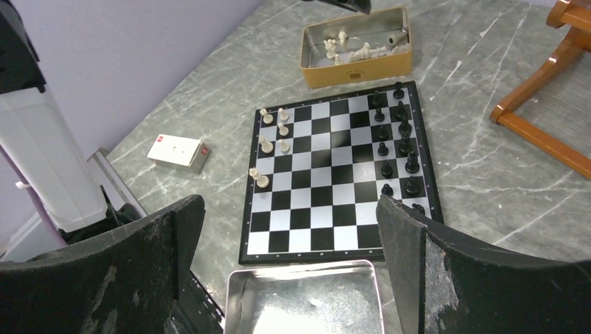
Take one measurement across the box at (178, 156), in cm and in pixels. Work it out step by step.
Physical span: about 6.0 cm
Opposite edges: (176, 168), (182, 137)
Span in the image = sqrt((182 - 176)^2 + (168 - 137)^2) = 32 px
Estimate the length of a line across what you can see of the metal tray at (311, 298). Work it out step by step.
Physical span: about 19.6 cm
Opposite edges: (228, 297), (378, 297)
Span in the image = 378 - 228 = 150 px
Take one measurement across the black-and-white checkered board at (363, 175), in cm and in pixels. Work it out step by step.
Physical span: about 28.2 cm
Opposite edges: (246, 197), (431, 163)
Span in the image = sqrt((431 - 246)^2 + (197 - 163)^2) = 188 px
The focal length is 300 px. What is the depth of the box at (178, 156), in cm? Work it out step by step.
Depth = focal length * physical span / span in the image = 300 * 6.0 / 32 = 56.2 cm
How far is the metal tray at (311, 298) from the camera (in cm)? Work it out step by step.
Depth = focal length * physical span / span in the image = 300 * 19.6 / 150 = 39.2 cm
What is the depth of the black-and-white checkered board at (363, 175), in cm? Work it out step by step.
Depth = focal length * physical span / span in the image = 300 * 28.2 / 188 = 45.0 cm
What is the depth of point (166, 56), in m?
0.674
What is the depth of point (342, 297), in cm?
38.7
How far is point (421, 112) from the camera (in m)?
0.459
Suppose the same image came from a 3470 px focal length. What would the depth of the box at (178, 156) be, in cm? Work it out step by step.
Depth = focal length * physical span / span in the image = 3470 * 6.0 / 32 = 650.6 cm
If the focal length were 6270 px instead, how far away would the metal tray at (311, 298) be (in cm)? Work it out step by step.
Depth = focal length * physical span / span in the image = 6270 * 19.6 / 150 = 819.3 cm
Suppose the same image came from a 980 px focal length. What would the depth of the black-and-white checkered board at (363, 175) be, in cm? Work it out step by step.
Depth = focal length * physical span / span in the image = 980 * 28.2 / 188 = 147.0 cm
